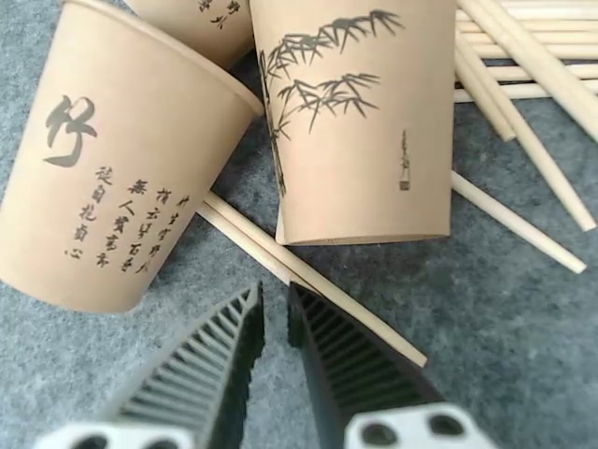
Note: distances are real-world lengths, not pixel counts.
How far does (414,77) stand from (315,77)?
2.7 cm

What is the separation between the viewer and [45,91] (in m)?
0.126

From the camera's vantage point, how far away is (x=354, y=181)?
0.116 m

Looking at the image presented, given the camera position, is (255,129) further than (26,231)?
Yes

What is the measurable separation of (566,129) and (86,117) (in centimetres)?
17.2

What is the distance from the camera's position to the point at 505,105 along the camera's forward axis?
0.162 m

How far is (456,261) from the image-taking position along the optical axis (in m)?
0.158

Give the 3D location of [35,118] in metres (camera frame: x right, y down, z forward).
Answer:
(-0.079, -0.032, 0.127)

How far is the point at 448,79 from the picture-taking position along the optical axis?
0.127 m

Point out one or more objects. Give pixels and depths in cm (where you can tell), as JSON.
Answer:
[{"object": "single chopstick", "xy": [308, 282]}, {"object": "bamboo-printed cup", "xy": [360, 123], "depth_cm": 11.5}, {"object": "lettered cup", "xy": [113, 179], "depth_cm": 12.5}]

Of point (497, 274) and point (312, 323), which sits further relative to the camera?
point (497, 274)

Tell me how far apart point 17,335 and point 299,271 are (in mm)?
124

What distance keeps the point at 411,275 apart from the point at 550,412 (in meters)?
0.063

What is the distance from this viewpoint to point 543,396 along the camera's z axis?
141 mm

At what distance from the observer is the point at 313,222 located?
0.400 ft

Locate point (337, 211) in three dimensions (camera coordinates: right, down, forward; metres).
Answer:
(0.011, -0.004, 0.118)

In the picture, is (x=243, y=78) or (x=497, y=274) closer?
(x=497, y=274)

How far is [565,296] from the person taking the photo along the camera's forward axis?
0.149 meters
